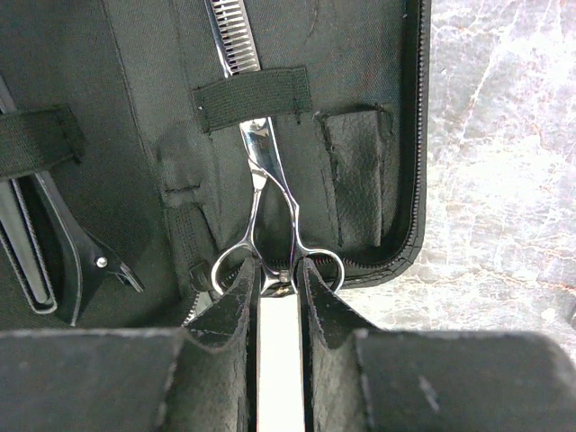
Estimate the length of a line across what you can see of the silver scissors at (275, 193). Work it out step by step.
Actual span ≈ 6.2 cm
Edges: (275, 138), (277, 283)
Span in pixels = √((277 - 275)² + (283 - 138)²) = 145 px
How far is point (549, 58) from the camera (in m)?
0.13
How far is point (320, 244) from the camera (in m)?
0.15
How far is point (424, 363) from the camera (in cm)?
3.3
